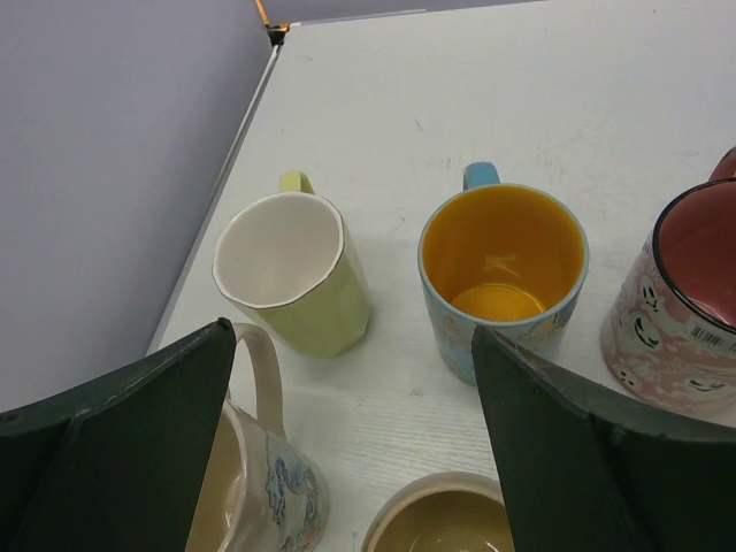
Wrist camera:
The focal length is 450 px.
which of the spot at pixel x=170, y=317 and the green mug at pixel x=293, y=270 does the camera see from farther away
the spot at pixel x=170, y=317

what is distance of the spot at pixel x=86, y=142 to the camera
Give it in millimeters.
354 mm

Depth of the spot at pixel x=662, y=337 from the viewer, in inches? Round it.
9 in

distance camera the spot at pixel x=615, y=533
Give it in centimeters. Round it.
7 cm

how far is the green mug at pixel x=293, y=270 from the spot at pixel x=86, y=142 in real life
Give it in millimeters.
210 mm

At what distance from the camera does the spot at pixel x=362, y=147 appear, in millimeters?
444 mm

